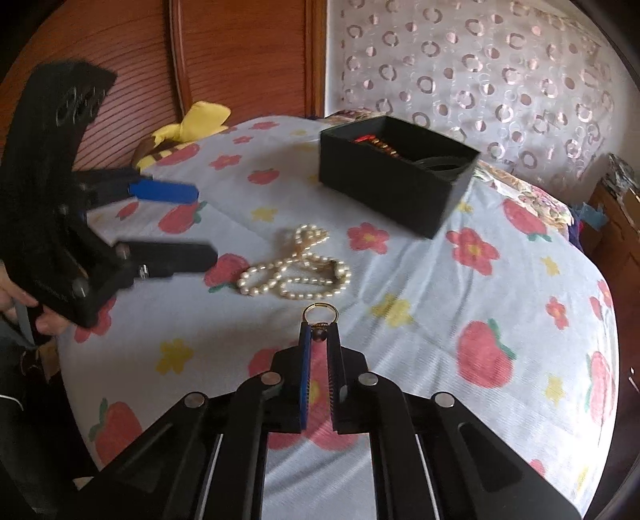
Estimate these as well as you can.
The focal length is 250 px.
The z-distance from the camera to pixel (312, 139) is 13 in.
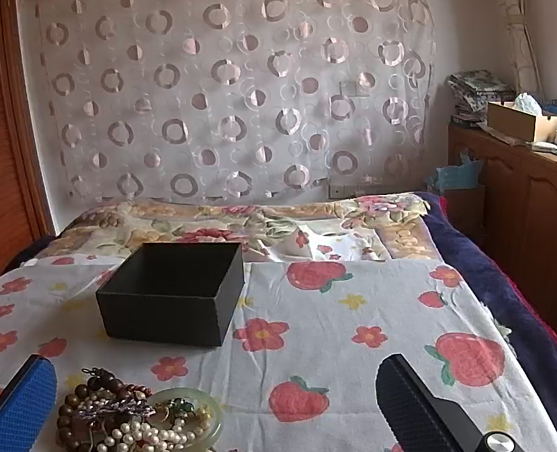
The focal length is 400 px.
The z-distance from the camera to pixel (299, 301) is 17 in.
